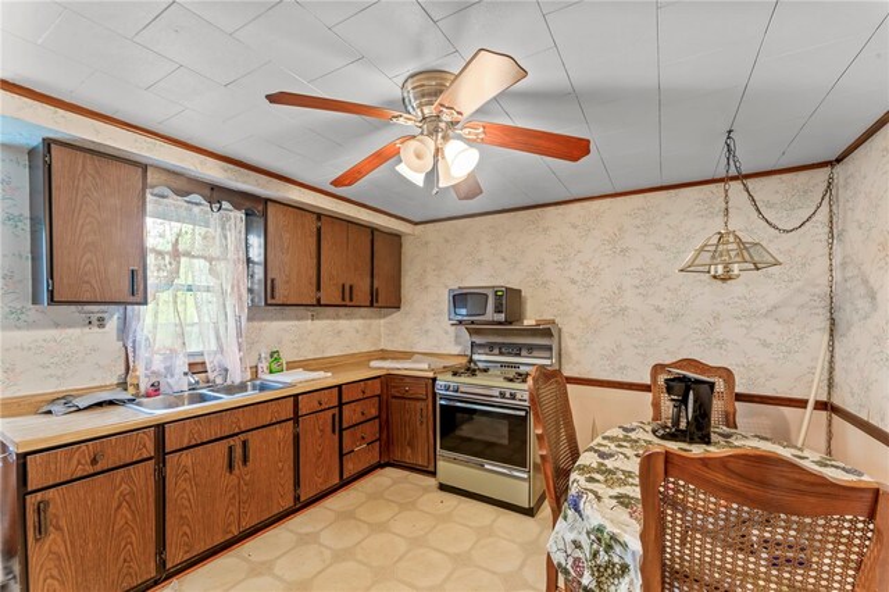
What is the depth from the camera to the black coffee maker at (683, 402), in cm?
179.0
